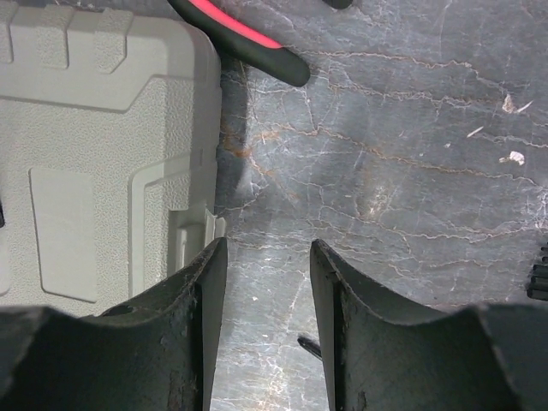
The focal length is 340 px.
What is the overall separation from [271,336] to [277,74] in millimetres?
151

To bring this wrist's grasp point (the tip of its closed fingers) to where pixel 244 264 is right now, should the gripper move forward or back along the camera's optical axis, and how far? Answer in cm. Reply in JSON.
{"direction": "forward", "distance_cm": 4.9}

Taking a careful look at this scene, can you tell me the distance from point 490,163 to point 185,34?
151 mm

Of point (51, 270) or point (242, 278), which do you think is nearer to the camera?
point (51, 270)

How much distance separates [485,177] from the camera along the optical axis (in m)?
0.163

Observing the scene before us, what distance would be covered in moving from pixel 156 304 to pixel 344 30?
14.6 centimetres

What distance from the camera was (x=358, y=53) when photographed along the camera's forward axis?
0.159m

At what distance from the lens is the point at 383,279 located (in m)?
0.186

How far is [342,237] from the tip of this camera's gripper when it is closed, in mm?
53

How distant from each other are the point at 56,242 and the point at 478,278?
0.215 metres

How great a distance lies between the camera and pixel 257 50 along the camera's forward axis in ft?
0.513

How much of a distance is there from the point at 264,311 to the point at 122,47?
15.5 centimetres

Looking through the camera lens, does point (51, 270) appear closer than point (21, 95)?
No

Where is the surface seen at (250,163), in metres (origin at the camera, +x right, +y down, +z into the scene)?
(-0.012, -0.023, 0.182)

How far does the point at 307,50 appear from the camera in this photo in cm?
16.3

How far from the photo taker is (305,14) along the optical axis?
0.159 meters

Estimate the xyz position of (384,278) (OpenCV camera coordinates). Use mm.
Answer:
(62, 40, 185)

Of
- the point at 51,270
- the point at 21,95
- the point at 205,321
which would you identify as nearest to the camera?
the point at 205,321

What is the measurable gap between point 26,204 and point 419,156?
191 mm

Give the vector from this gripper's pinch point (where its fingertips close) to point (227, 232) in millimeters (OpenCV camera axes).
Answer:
(-24, -3, 45)

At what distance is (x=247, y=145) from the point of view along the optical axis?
0.180 metres

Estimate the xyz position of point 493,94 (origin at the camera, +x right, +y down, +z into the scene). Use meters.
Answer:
(0.102, -0.052, 0.154)

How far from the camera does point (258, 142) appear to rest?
0.178 m

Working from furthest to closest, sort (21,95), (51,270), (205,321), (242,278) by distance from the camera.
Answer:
(242,278)
(51,270)
(21,95)
(205,321)

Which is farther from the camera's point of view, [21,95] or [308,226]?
[308,226]

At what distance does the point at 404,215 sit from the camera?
0.175 m

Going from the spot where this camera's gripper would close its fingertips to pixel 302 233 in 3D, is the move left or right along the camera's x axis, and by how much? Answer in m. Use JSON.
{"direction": "right", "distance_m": 0.019}
